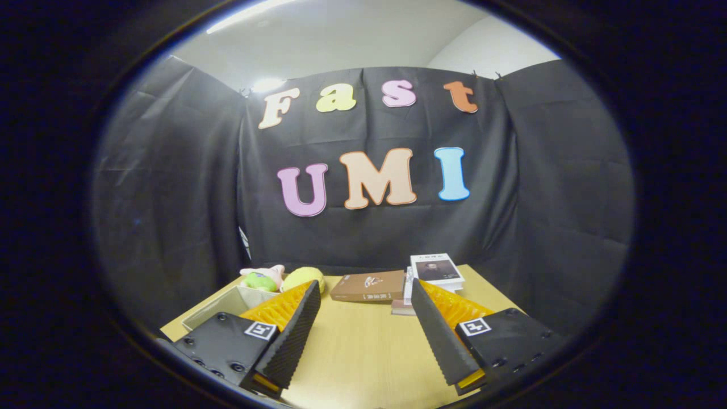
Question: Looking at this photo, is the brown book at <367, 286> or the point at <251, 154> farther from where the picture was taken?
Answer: the point at <251, 154>

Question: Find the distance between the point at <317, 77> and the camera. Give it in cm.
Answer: 94.2 centimeters

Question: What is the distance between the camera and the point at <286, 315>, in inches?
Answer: 3.4 inches

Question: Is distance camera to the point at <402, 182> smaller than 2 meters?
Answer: yes

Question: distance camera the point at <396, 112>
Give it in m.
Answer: 0.901 meters

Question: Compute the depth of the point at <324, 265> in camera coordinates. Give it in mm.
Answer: 1028 millimeters

